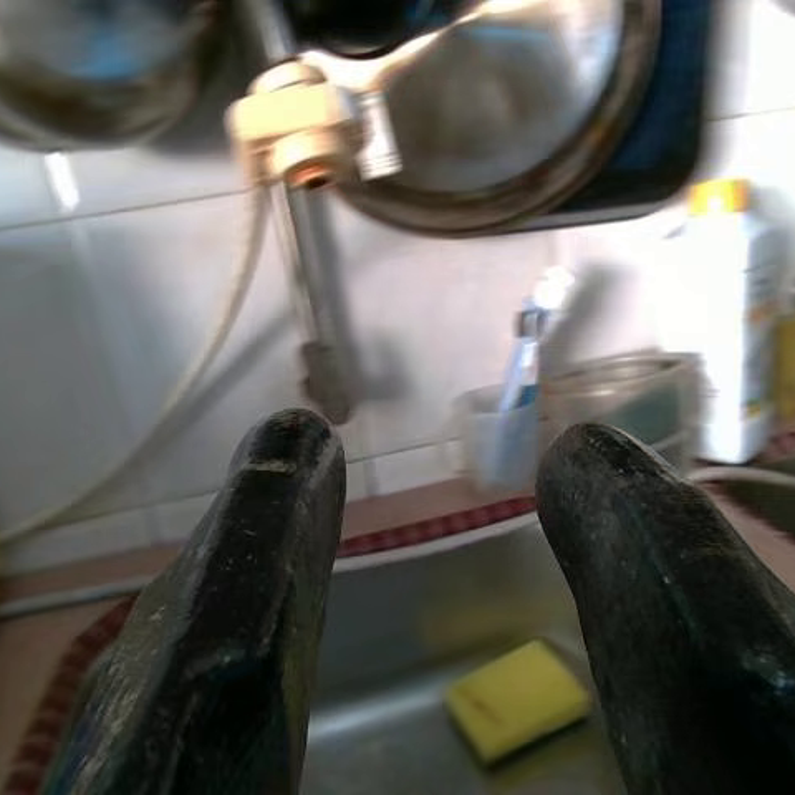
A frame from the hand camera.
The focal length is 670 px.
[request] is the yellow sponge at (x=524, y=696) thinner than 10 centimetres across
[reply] Yes.
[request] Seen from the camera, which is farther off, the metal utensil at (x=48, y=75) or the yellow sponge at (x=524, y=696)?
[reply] The yellow sponge.
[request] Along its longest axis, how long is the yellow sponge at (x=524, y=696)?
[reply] ~9.9 centimetres.
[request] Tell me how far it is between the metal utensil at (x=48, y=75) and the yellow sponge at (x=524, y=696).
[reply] ~53.1 centimetres.
